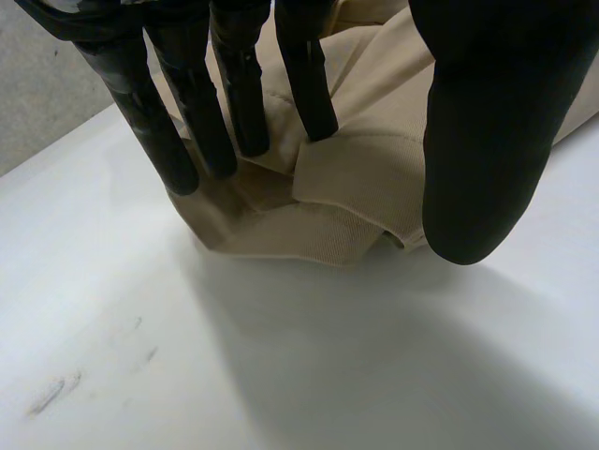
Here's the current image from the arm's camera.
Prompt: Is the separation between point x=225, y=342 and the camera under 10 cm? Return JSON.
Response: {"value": false}

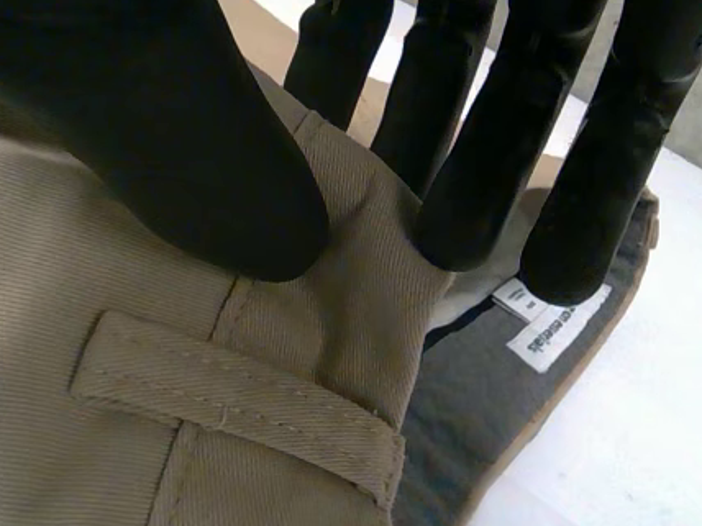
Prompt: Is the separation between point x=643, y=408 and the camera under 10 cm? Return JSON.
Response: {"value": false}

